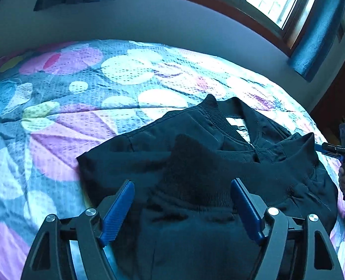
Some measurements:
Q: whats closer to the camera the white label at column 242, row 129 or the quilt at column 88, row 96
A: the quilt
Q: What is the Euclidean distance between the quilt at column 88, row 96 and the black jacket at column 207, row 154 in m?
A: 0.197 metres
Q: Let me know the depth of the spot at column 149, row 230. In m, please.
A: 0.123 metres
